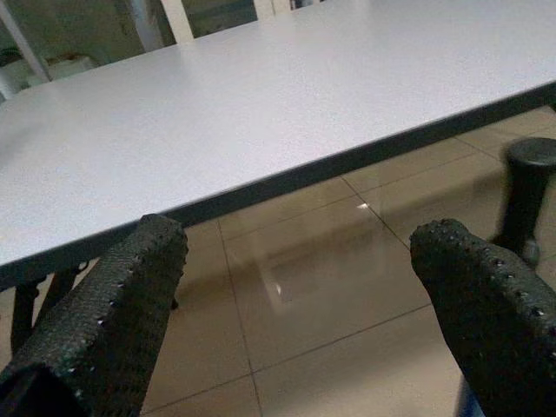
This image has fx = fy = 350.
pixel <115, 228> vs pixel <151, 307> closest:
Pixel <151, 307>.
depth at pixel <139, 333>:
7.1 centimeters.
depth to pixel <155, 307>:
7.9 centimeters.
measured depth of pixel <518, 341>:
6.3 centimeters.
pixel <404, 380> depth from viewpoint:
77.3 centimeters.
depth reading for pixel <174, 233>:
9.3 centimeters.
